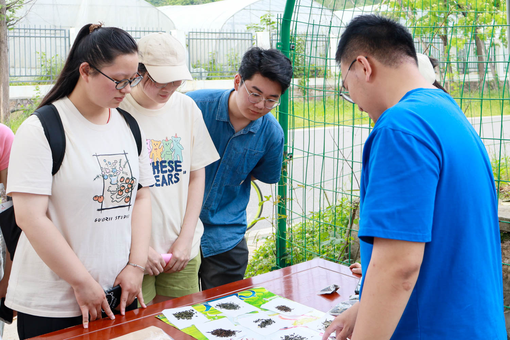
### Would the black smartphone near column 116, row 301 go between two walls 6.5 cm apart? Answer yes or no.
no

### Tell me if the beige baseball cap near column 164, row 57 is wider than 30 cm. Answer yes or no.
no

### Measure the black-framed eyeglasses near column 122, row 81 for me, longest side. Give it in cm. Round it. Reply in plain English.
At full length, the black-framed eyeglasses near column 122, row 81 measures close to 16 cm.

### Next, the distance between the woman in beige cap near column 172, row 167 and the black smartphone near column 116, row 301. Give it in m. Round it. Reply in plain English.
From the woman in beige cap near column 172, row 167 to the black smartphone near column 116, row 301 it is 0.51 m.

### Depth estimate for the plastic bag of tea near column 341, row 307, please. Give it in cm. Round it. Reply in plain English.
The depth of the plastic bag of tea near column 341, row 307 is 220 cm.

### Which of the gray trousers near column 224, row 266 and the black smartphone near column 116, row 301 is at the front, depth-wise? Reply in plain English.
Of the gray trousers near column 224, row 266 and the black smartphone near column 116, row 301, nearest the camera position is the black smartphone.

